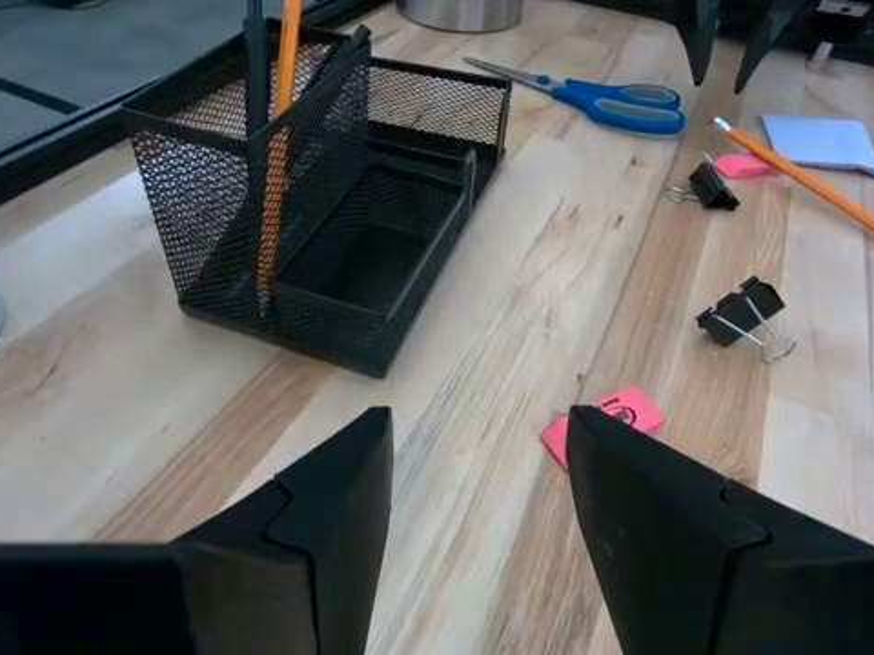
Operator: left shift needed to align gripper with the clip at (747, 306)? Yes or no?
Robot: no
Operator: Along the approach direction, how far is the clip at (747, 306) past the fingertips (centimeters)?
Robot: roughly 16.2 centimeters
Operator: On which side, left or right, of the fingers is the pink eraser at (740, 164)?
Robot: right
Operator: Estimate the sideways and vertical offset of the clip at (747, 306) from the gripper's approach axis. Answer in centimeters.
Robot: right: 13.5 centimeters, down: 2.5 centimeters
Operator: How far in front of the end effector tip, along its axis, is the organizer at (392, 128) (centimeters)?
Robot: roughly 32.4 centimeters
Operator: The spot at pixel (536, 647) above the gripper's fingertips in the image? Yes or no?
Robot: no
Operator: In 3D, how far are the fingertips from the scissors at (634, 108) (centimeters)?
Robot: roughly 40.2 centimeters
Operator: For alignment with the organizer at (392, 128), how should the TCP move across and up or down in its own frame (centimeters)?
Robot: left: 3.7 centimeters, up: 5.1 centimeters
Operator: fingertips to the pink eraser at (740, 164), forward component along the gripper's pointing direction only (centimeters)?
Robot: roughly 32.4 centimeters
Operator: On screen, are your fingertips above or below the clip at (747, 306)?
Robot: below
